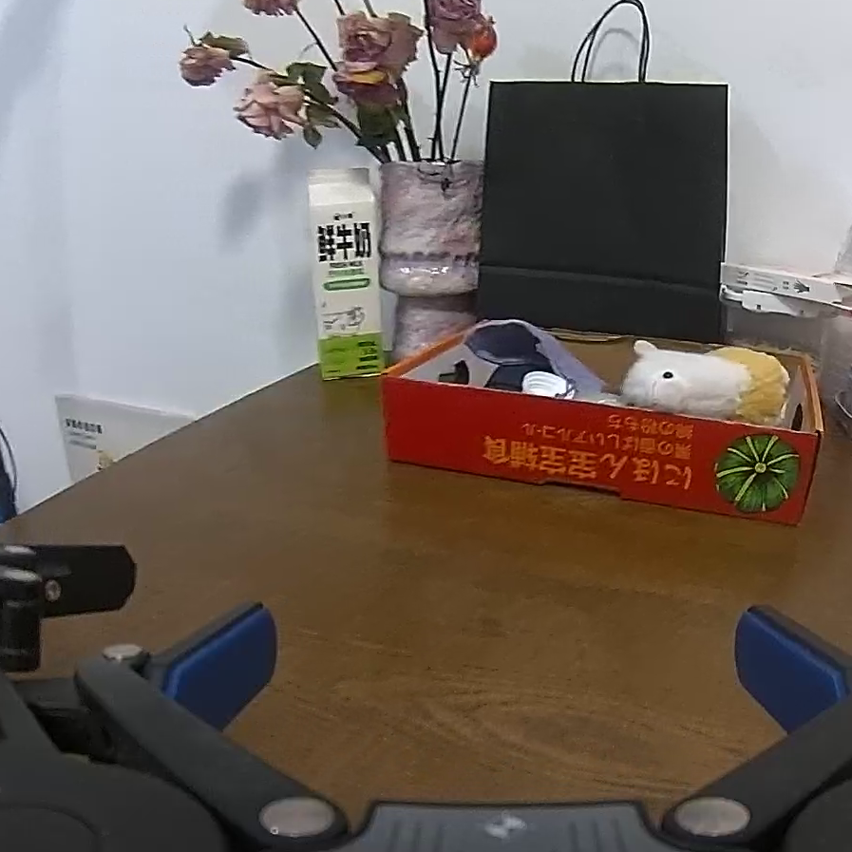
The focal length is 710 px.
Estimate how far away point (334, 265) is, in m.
0.737
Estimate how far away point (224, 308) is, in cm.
101.7
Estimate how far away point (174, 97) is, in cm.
92.2
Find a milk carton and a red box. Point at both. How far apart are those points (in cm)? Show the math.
Milk carton: pixel (345, 218), depth ~ 72.3 cm
Red box: pixel (751, 471), depth ~ 46.3 cm
Difference in the image plane ~ 43.0 cm
Depth difference = 72.3 - 46.3 = 26.0 cm
Straight-line distance = sqrt(difference in the image plane**2 + depth difference**2) = sqrt(43.0**2 + 26.0**2) = 50.2 cm
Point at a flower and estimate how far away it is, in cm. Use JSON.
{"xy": [266, 0], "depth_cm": 62.0}
